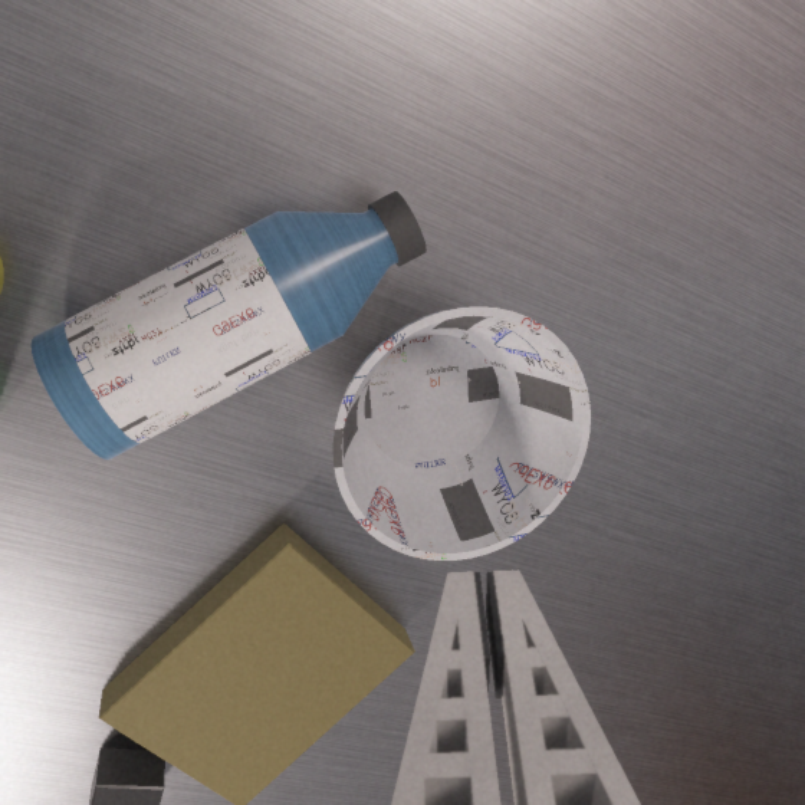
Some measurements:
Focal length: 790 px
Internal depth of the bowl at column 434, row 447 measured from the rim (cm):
5.2 centimeters
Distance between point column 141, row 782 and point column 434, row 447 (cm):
23.3 centimeters
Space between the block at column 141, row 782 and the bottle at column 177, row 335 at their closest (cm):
18.4 centimeters
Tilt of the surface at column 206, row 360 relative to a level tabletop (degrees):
8°
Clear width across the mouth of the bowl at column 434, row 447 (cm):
11.6 centimeters
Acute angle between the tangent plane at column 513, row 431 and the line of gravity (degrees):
26°
